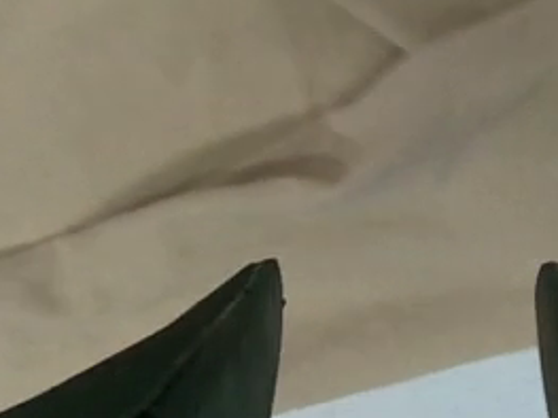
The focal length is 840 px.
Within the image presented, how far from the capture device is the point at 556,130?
8.41 inches

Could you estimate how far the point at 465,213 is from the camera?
0.234 metres

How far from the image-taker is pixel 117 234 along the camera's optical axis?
10.30 inches

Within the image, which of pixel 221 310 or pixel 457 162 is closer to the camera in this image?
pixel 221 310

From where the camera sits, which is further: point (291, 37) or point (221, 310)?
point (291, 37)

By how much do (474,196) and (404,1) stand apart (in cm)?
5.9

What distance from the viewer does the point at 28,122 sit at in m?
0.249

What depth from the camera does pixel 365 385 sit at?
274 mm

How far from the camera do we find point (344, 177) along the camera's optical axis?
231 mm

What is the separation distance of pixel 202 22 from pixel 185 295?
8.8 centimetres

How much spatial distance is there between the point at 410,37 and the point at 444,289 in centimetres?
8.0

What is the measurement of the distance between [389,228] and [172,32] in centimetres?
8.1

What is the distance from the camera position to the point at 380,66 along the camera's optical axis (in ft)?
0.720

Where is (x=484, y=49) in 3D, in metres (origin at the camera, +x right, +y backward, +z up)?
(0.052, -0.206, 0.040)

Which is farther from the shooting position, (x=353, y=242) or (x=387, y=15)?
(x=353, y=242)

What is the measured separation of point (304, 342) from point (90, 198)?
7.9 centimetres

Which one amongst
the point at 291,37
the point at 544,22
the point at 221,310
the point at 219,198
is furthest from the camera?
the point at 219,198

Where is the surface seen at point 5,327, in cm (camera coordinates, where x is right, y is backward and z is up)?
(-8.7, -28.9, -3.8)

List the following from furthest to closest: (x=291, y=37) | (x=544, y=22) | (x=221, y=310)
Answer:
1. (x=291, y=37)
2. (x=544, y=22)
3. (x=221, y=310)

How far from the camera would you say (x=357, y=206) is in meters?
0.239

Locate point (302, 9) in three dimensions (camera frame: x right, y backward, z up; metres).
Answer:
(0.006, -0.215, 0.051)

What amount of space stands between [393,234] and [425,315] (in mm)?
31

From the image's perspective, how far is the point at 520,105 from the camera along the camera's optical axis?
21.2cm
